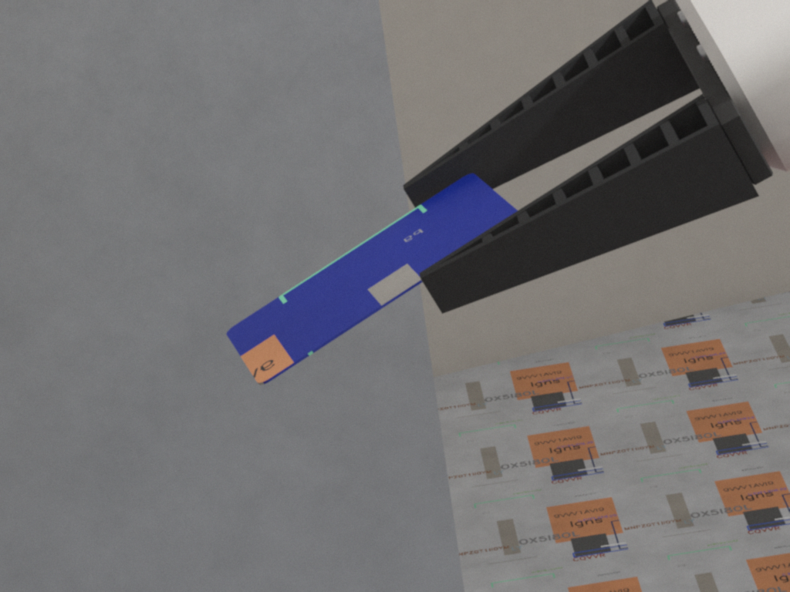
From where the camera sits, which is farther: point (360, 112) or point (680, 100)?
point (680, 100)

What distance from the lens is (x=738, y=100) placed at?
734 mm

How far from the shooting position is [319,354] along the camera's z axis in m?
2.15

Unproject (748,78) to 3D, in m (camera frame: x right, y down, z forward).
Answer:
(0.092, -0.057, 0.731)

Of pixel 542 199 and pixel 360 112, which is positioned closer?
pixel 542 199

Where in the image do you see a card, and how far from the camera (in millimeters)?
(365, 278), 790 millimeters

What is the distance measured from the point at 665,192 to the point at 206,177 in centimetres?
138.2

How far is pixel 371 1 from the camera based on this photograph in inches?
80.68

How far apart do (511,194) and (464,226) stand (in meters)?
2.64

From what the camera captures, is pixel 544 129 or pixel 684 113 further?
pixel 544 129

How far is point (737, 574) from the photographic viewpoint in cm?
291.4

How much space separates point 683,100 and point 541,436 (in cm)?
47.3

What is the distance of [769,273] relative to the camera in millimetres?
3556

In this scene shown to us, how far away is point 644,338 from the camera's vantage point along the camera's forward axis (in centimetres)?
350.1

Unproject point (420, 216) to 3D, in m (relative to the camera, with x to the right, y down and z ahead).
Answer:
(0.007, -0.023, 0.809)

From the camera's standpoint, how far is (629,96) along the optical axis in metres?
0.81

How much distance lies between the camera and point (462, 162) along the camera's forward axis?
0.82m

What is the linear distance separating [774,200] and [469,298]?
2.81 metres
